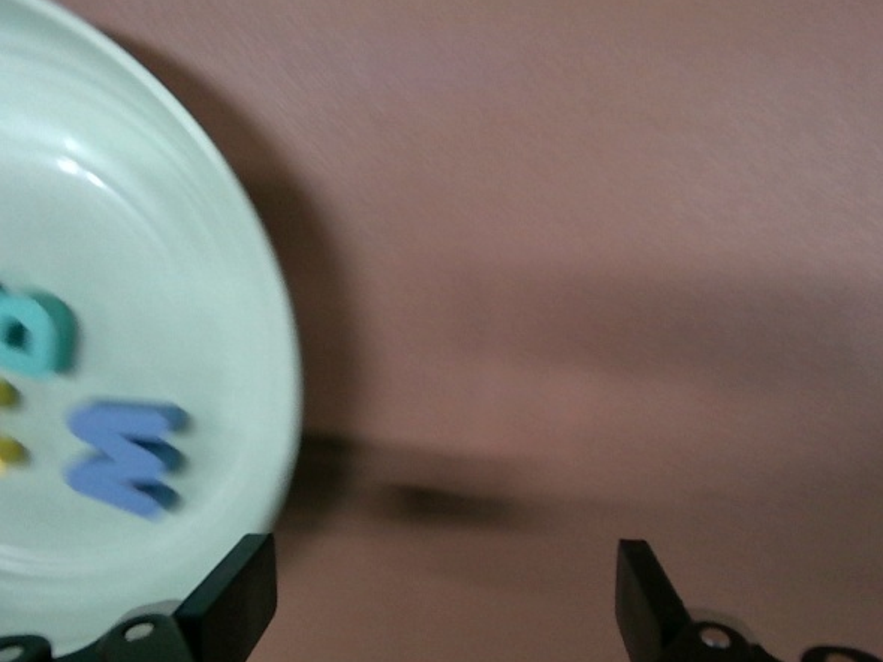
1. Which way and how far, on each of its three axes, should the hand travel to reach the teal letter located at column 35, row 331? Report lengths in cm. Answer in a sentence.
Travel 12.4 cm left, 6.6 cm up and 1.4 cm forward.
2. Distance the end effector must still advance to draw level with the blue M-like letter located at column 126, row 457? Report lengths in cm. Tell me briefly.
Something like 1.9 cm.
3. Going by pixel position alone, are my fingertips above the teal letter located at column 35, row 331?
No.
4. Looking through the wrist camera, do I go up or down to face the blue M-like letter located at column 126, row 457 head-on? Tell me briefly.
Up, as the camera sees it.
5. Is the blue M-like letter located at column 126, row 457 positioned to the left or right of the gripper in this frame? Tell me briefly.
Easy: left.
